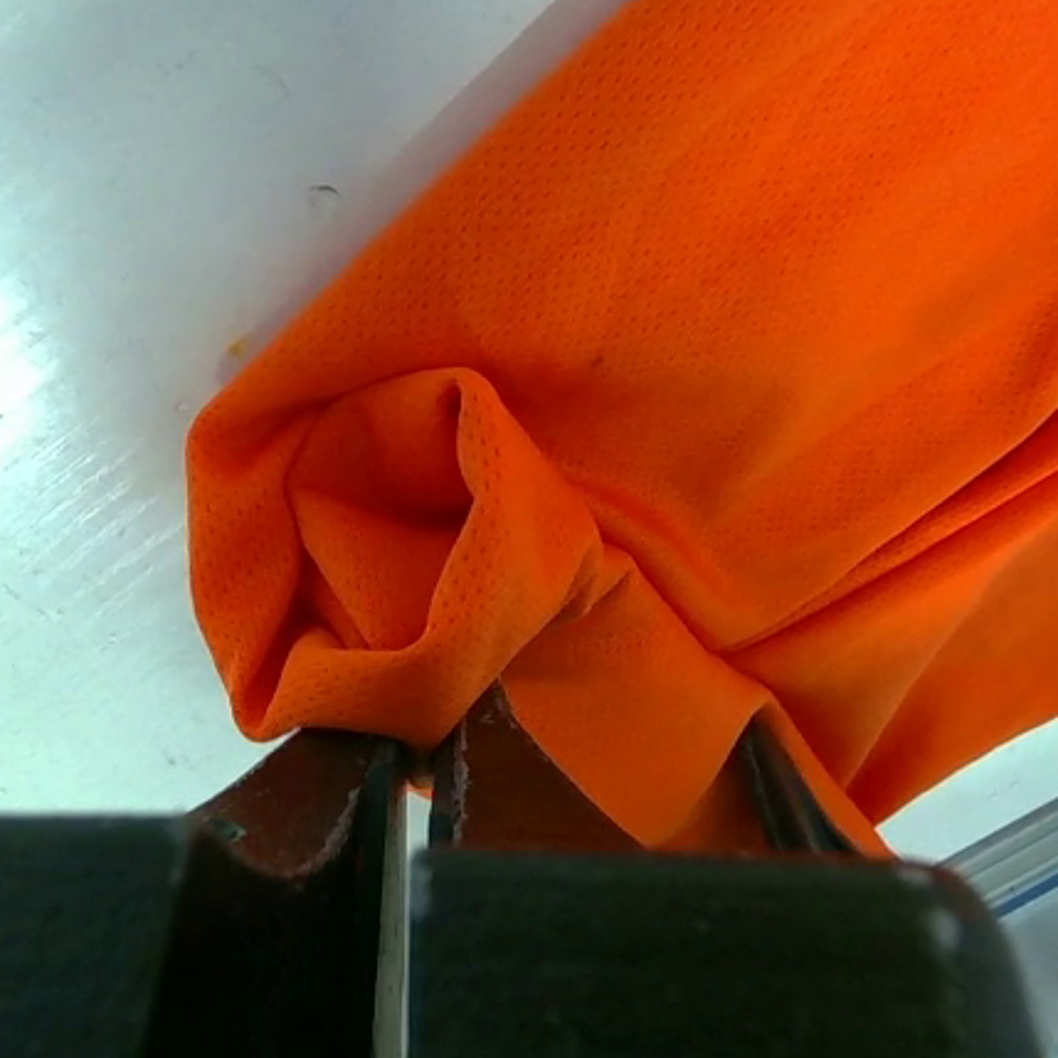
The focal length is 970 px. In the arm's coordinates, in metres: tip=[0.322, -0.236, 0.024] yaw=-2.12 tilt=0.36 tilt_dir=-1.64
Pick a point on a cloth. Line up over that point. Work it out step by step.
Cloth: at (807, 381)
Spot straight below the gripper: (416, 598)
Error right in the image ≈ 0.059 m
Error up in the image ≈ 0.035 m
Image right, in the arm's axes = (cos(yaw), sin(yaw)) = (cos(-2.12), sin(-2.12)) = (-0.522, -0.853)
Image up, in the arm's axes = (-sin(yaw), cos(yaw)) = (0.853, -0.522)
Move = error right · image right + error up · image up = 0.059 · (-0.522, -0.853) + 0.035 · (0.853, -0.522) = (-0.001, -0.069) m
New position = tip + move = (0.322, -0.236) + (-0.001, -0.069) = (0.321, -0.305) m
Distance to move = √((-0.001)² + (-0.069)²) = 0.069 m
Lined up to begin with (within 0.02 m)? 0.069 ≥ 0.02, so no
